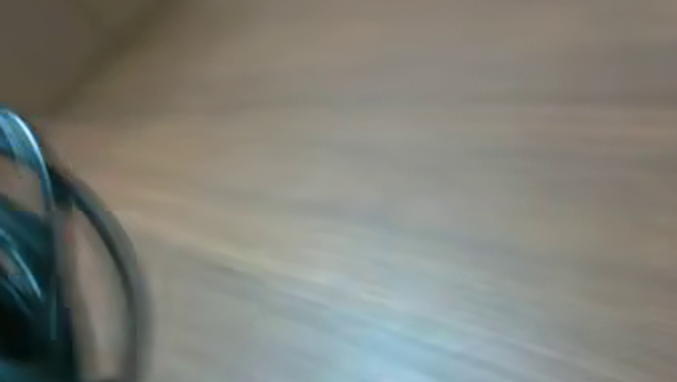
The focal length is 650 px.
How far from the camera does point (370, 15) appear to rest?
1.765 ft

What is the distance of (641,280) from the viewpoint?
0.26 meters

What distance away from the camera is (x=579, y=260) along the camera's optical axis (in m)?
0.28

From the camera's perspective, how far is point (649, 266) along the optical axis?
25.9 centimetres

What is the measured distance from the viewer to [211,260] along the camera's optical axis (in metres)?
0.41

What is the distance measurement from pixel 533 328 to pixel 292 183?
0.658ft

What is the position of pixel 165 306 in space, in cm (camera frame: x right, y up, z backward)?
(-10.7, -7.2, -40.2)

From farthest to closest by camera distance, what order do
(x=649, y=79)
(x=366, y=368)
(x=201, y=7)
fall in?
1. (x=201, y=7)
2. (x=649, y=79)
3. (x=366, y=368)

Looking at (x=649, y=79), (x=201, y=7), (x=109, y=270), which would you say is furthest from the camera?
(x=201, y=7)

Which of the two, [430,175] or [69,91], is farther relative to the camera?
[69,91]

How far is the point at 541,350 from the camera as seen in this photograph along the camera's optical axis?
0.26 metres

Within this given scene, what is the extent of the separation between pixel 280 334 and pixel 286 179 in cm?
12.5

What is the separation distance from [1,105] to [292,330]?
676mm

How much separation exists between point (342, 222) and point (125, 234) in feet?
0.66

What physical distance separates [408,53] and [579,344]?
0.878 ft

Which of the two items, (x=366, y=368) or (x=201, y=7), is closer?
(x=366, y=368)

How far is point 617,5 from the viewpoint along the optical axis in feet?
1.25

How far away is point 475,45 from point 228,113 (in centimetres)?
21.7

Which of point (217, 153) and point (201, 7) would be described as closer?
point (217, 153)

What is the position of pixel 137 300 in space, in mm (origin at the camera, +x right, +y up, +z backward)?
(-129, -70, -413)

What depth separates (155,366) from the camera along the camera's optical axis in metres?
0.37

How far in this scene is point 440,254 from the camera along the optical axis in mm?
318

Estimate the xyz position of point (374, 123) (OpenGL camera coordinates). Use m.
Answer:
(0.023, 0.044, -0.424)
